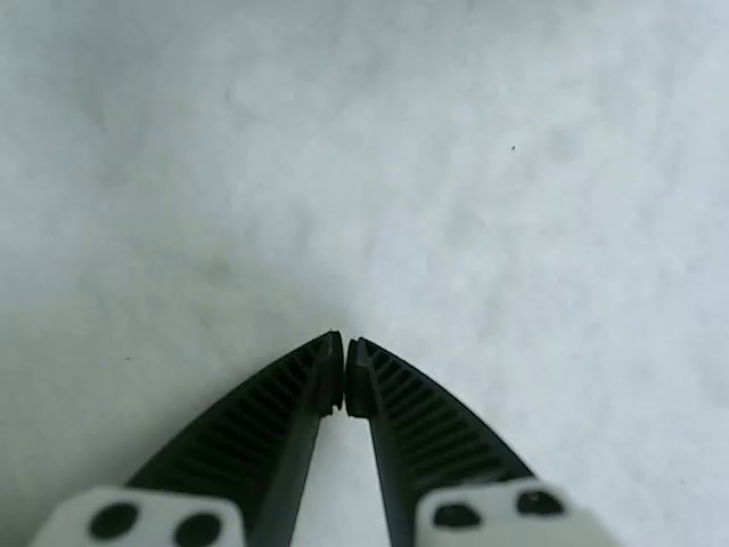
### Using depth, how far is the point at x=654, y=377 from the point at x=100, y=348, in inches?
5.8 in.

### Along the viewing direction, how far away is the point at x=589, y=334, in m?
0.141 m.

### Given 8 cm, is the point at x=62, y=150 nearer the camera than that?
Nope.

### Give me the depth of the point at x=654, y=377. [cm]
14.2 cm.

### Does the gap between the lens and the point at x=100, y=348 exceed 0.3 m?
Nope.

